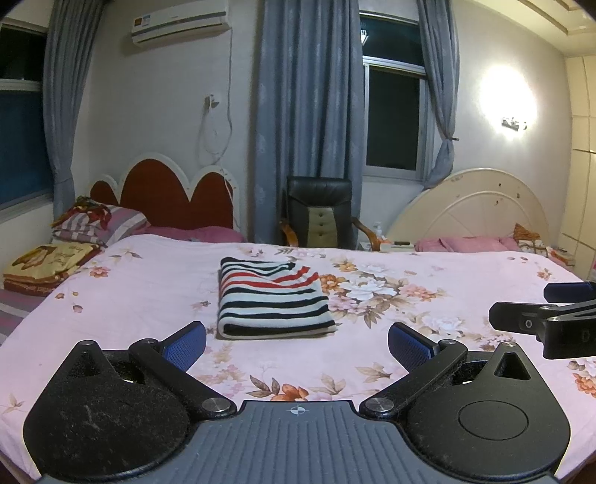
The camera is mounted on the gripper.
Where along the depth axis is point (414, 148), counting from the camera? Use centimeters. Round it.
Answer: Roughly 197 cm from the viewpoint.
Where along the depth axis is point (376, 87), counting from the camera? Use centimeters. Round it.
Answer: Roughly 178 cm from the viewpoint.
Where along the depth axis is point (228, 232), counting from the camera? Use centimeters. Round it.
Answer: Roughly 197 cm from the viewpoint.
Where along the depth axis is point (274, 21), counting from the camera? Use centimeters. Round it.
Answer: Roughly 145 cm from the viewpoint.
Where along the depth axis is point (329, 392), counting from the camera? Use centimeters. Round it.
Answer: Roughly 38 cm from the viewpoint.
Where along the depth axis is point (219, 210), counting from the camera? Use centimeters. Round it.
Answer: Roughly 198 cm from the viewpoint.
